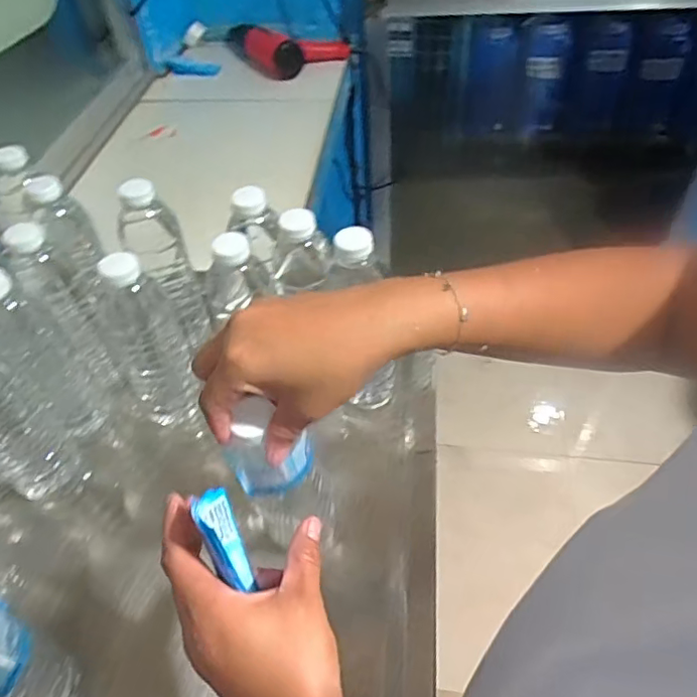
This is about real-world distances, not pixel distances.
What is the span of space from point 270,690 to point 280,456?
0.13 meters

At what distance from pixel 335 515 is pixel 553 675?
0.30m

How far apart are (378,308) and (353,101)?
47.18 inches

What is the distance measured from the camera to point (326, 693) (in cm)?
28.7

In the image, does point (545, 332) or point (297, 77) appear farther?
point (297, 77)

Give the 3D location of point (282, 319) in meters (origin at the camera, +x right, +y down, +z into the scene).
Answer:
(-0.037, -0.016, 0.322)

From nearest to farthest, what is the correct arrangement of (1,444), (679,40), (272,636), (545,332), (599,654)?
1. (599,654)
2. (272,636)
3. (545,332)
4. (1,444)
5. (679,40)

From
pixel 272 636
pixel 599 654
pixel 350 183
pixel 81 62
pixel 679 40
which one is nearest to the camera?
pixel 599 654

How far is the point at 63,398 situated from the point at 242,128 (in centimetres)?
84.1

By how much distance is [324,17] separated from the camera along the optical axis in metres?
1.26

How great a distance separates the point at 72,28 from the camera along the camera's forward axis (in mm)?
1142

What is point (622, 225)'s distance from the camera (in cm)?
230.0

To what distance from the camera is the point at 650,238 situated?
2.31m

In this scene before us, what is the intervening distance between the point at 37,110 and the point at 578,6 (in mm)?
1075

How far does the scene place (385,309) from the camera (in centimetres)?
32.0

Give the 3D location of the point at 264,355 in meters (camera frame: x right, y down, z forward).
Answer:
(-0.046, 0.004, 0.317)

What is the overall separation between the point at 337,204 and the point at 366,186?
95mm

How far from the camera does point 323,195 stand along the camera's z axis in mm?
1571

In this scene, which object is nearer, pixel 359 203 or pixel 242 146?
pixel 242 146

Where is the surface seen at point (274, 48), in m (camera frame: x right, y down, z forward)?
(-0.157, -0.634, 1.212)

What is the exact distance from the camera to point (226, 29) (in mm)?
1335

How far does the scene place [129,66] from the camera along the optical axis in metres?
1.17

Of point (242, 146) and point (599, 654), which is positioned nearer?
point (599, 654)
